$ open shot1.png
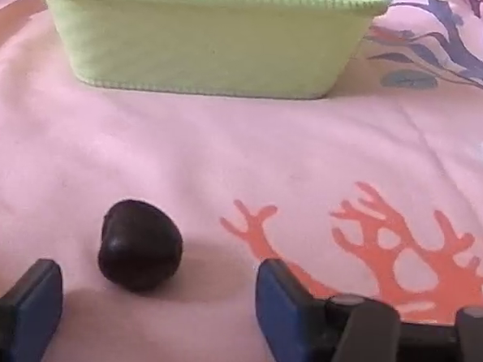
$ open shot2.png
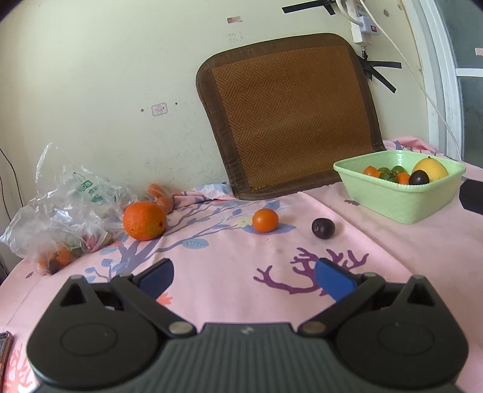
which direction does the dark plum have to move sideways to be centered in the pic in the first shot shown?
Right.

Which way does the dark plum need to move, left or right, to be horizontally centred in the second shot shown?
Left.

